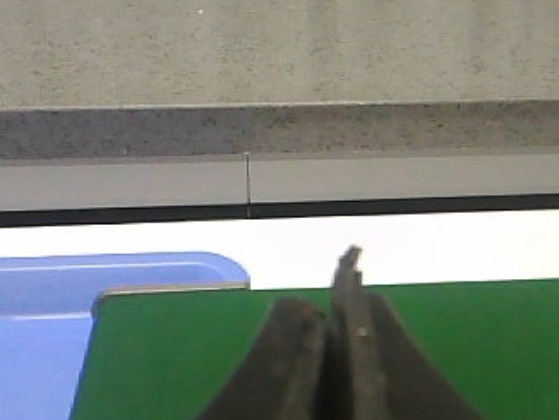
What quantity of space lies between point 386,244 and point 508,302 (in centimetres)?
17.5

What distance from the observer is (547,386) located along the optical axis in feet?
1.226

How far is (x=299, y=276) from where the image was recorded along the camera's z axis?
561mm

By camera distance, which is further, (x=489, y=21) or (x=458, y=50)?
(x=489, y=21)

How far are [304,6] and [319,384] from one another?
68.2 cm

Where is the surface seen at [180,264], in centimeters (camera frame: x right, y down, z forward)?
(-6.0, 3.3, 52.2)

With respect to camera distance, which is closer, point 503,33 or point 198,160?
point 198,160

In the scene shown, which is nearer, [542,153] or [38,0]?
[542,153]

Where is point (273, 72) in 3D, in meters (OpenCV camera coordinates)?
(-0.004, -0.101, 0.615)

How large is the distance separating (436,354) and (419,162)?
0.232 meters

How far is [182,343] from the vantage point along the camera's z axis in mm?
405

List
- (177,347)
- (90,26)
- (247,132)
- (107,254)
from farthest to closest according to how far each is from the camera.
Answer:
(90,26) > (247,132) > (107,254) > (177,347)

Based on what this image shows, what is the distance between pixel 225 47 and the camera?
0.656 m

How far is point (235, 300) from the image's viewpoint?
430mm

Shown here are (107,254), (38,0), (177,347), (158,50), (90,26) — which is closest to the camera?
(177,347)

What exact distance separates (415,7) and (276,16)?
0.414 ft

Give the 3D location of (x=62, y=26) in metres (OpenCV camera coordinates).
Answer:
(-0.177, -0.150, 0.696)

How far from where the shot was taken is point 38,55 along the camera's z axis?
2.109ft

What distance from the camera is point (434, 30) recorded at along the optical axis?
0.689 metres

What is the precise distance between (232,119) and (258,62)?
0.076 m

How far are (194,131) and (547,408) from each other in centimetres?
30.9

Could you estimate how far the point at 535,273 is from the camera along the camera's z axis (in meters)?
0.561

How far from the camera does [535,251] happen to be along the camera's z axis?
22.89 inches
